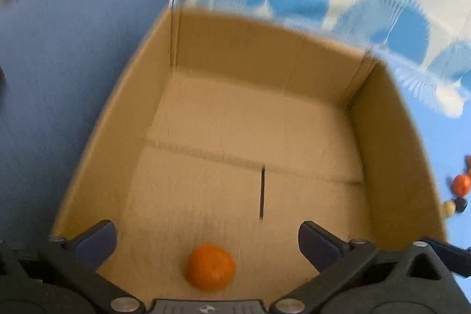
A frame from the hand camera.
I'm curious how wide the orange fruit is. 38 mm
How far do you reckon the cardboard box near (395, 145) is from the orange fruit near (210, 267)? 230 mm
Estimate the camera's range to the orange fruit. 202 mm
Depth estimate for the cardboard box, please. 258 mm
